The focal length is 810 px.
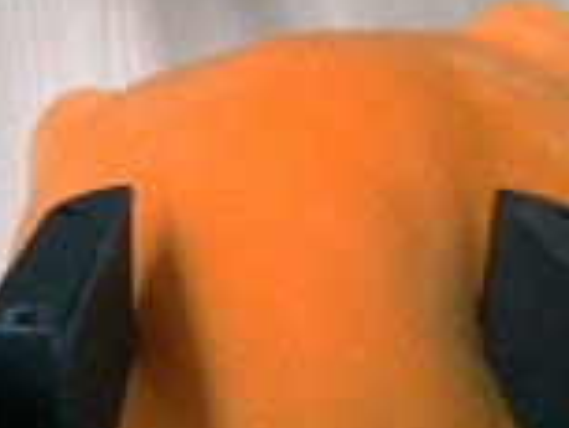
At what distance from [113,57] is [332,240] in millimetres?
173

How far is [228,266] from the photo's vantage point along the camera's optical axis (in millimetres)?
95

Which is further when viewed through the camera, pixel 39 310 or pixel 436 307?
pixel 436 307

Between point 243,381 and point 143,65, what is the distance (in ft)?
0.57

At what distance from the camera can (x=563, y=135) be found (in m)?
0.10

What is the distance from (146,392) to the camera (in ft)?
0.31

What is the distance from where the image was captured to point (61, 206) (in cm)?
9.4

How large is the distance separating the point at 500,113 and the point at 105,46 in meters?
0.17

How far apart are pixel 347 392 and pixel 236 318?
0.049ft

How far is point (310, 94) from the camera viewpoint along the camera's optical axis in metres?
0.11

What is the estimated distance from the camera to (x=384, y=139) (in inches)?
3.90

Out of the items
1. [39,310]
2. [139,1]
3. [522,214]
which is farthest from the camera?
[139,1]

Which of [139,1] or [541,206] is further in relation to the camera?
[139,1]

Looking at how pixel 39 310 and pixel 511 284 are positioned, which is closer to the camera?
pixel 39 310

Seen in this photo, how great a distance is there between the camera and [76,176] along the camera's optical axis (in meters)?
0.12

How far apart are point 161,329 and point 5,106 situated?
0.559 feet

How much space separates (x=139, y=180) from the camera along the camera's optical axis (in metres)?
0.11

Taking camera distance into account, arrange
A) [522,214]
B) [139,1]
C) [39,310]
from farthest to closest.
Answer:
[139,1] > [522,214] > [39,310]

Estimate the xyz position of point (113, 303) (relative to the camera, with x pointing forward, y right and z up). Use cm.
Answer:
(8.7, -1.9, -1.0)

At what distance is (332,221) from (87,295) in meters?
0.03

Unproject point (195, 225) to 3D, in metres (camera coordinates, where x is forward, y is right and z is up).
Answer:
(0.098, -0.011, -0.001)

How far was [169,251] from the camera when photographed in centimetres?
9.9

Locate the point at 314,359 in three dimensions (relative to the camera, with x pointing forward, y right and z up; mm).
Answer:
(89, 3, -16)
